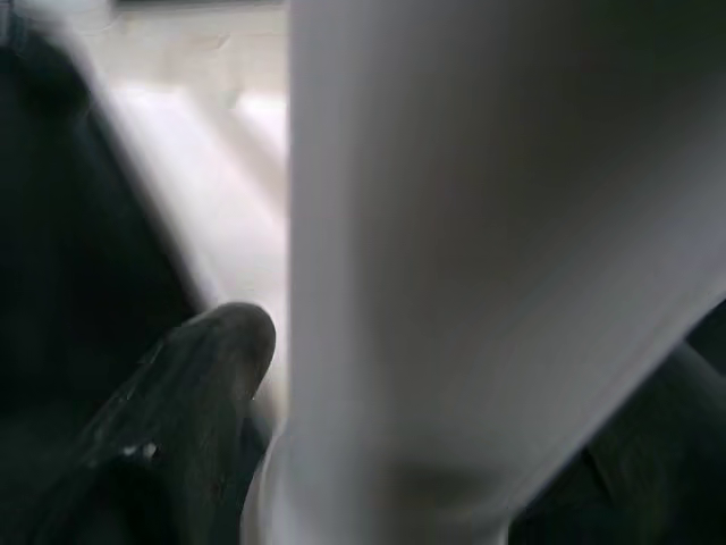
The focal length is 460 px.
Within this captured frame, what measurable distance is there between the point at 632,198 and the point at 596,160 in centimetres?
1.2

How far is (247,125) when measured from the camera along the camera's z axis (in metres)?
0.273

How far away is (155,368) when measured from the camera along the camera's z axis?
6.4 centimetres

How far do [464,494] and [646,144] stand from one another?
3.13 inches

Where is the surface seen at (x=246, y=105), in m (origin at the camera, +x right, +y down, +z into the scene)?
(-0.072, -0.101, 0.287)

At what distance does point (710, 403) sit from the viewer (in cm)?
6.0

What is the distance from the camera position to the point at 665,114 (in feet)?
0.313

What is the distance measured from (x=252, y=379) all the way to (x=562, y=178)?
7.3 cm

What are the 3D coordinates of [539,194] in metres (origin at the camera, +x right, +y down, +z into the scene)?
(0.037, -0.015, 0.095)

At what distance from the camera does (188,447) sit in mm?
59

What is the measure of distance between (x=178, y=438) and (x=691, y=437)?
66mm

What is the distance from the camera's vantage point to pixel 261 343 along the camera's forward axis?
0.085 m

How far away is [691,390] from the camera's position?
62 millimetres

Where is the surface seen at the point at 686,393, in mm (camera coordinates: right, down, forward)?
(44, 17, 62)

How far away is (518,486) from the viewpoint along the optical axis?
0.065m

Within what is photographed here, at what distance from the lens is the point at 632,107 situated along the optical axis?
9.4 centimetres
